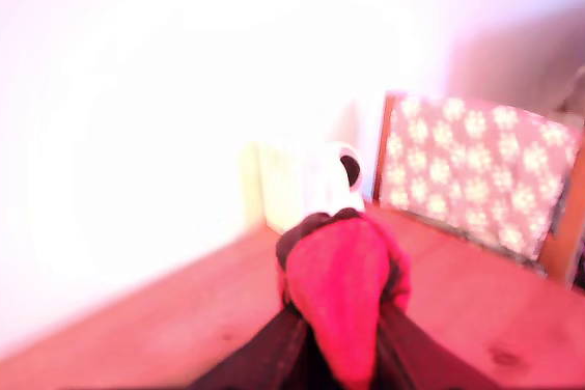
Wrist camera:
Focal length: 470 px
**Question:** How wide does the paw-print box measure?
(A) 8cm (B) 46cm (C) 14cm (D) 26cm
**Answer:** D

**Question:** depth from camera for the paw-print box
(A) 435cm (B) 229cm (C) 120cm (D) 63cm
**Answer:** D

**Question:** Guess how far the worktop is from the lens.
(A) 57cm (B) 80cm (C) 114cm (D) 40cm
**Answer:** A

**Question:** The worktop at (172, 316) to the footbag at (337, 289), how far?
(A) 24cm (B) 109cm (C) 51cm
**Answer:** C

**Question:** Depth to the pale carton, please.
(A) 67cm (B) 43cm
**Answer:** A

